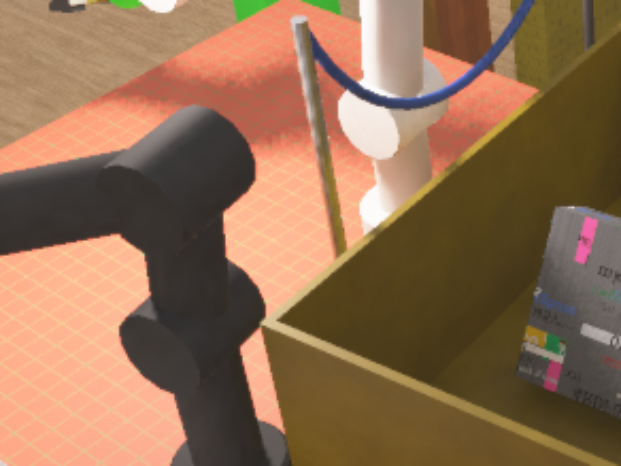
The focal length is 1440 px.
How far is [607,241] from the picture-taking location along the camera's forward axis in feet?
4.418

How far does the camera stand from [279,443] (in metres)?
1.391

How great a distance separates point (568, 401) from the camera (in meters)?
1.416

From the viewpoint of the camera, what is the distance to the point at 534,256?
1562 mm

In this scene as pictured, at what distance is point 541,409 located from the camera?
141.3cm

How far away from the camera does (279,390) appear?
1284 millimetres

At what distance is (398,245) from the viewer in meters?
1.354
